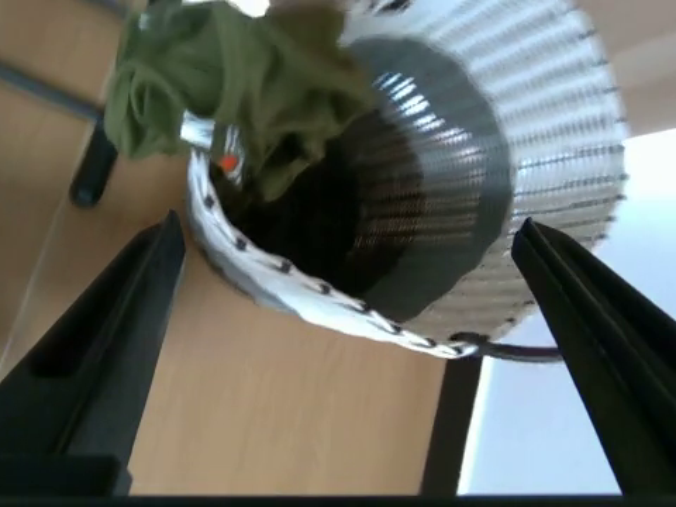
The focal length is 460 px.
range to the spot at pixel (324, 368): 32.7 inches
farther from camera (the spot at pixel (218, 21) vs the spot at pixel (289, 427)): the spot at pixel (289, 427)
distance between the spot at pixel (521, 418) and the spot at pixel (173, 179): 29.1 inches
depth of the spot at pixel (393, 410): 36.5 inches
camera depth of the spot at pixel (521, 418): 33.4 inches
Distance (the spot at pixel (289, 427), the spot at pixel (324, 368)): 4.7 inches
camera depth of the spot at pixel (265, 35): 9.7 inches
